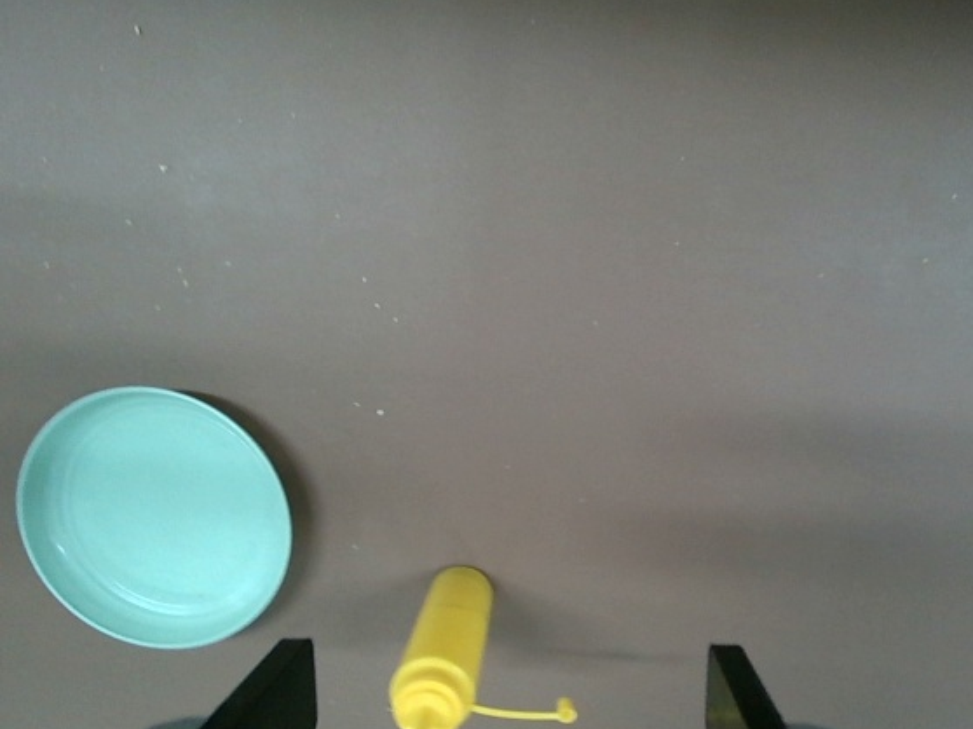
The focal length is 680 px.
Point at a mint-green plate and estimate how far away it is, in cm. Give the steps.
Location: (152, 511)
Edges: (18, 517), (288, 517)
Span in pixels = 288 - 18 = 270 px
True span ~ 19.8 cm
Depth = focal length * true span / span in pixels = 680 * 19.8 / 270 = 49.9 cm
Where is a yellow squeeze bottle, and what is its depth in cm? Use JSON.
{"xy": [436, 679], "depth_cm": 37.8}
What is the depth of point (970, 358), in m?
0.471
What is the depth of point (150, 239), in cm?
47.2
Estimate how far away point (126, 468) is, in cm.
49.9
